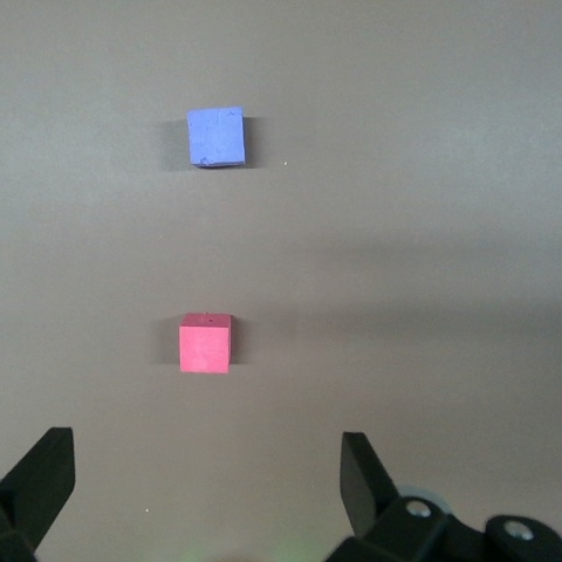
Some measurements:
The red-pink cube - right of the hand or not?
No
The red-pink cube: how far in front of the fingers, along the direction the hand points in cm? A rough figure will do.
Roughly 39 centimetres
